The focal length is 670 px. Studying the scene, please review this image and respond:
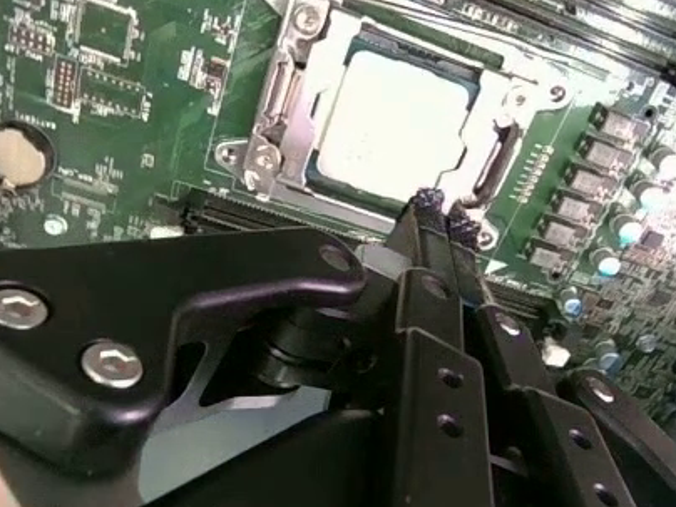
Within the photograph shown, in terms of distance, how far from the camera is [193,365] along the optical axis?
0.313 ft

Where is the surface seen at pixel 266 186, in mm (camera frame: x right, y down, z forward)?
(-24, -22, 228)

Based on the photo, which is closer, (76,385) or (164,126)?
(76,385)

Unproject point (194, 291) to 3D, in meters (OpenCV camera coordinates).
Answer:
(-0.019, 0.005, 0.089)

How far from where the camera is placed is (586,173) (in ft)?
0.714

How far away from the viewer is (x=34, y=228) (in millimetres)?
244

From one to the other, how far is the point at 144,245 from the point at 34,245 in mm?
175

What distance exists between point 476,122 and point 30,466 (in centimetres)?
17.2

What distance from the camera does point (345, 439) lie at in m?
0.081

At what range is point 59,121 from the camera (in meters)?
0.224

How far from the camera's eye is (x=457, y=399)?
0.086 m

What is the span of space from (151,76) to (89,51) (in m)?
0.020

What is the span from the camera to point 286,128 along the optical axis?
8.49 inches

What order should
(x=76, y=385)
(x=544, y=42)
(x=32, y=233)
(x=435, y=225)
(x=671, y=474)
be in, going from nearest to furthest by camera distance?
(x=76, y=385) → (x=671, y=474) → (x=435, y=225) → (x=544, y=42) → (x=32, y=233)

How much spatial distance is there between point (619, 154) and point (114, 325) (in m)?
0.191

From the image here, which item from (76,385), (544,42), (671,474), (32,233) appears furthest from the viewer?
(32,233)

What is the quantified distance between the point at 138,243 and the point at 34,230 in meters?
0.171

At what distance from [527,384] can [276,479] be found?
4.9 centimetres

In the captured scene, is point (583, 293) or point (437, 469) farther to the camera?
point (583, 293)

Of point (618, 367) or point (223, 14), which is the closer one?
point (223, 14)

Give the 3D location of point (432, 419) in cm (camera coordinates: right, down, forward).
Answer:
(1.2, 2.0, 8.0)

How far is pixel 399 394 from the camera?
0.276ft

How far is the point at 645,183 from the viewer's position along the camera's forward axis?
0.222m
